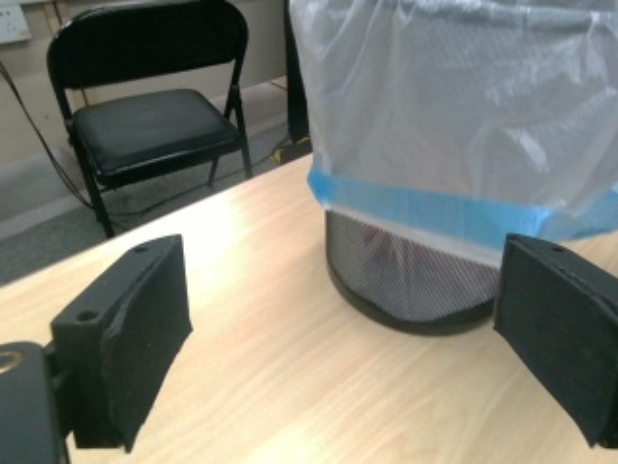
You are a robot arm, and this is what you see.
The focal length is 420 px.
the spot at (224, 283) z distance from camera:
41.4 cm
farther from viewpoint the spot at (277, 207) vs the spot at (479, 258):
The spot at (277, 207)
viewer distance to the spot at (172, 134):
111.2 cm
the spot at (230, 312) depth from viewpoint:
38.7 cm
